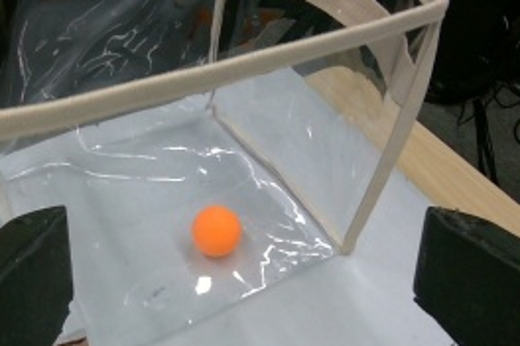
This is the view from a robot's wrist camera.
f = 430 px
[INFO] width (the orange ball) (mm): 39
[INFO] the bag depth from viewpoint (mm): 432
